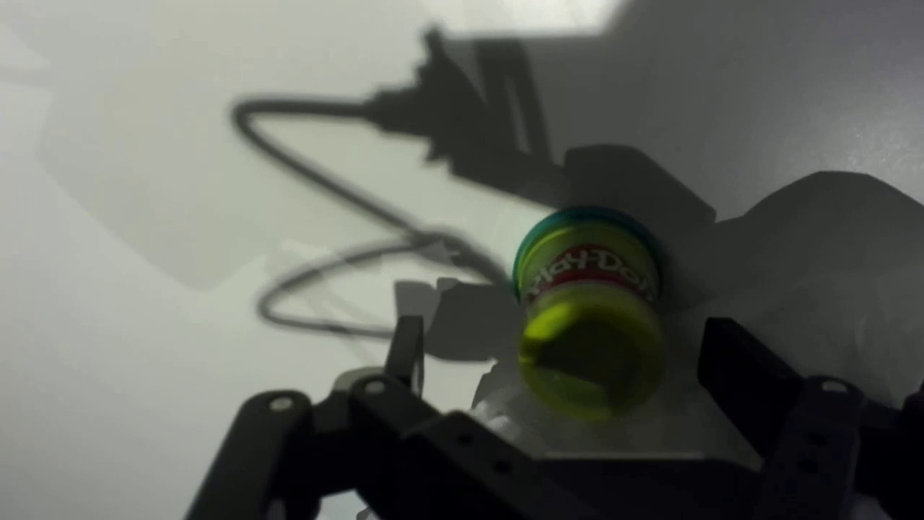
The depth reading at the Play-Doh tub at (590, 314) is 135 mm.
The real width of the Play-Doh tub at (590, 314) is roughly 35 mm.
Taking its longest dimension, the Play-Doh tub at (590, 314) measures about 69 mm.
